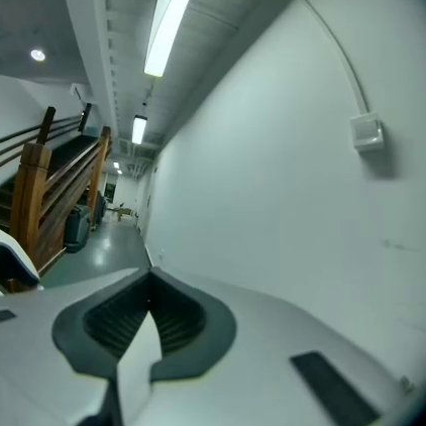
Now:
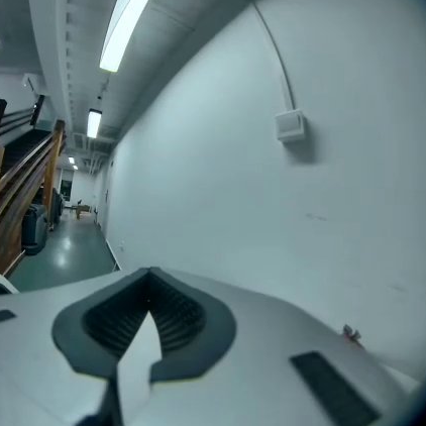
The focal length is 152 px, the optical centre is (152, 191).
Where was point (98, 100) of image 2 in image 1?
[143, 106]
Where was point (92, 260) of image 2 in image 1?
[129, 263]
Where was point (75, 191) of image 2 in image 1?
[118, 194]
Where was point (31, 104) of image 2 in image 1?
[79, 112]
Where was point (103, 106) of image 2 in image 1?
[148, 112]
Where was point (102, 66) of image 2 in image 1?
[147, 71]
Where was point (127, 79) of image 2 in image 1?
[172, 84]
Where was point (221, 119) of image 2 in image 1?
[282, 123]
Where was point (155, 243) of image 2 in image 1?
[199, 258]
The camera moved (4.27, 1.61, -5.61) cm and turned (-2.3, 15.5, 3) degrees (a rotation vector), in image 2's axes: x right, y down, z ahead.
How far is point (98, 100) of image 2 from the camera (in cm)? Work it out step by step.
Same point in image 1: (143, 106)
Lens distortion: too large to triangulate
Depth ≈ 230.9 cm
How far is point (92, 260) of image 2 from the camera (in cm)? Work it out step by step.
Same point in image 1: (129, 263)
Lens distortion: too large to triangulate
Depth ≈ 219.9 cm
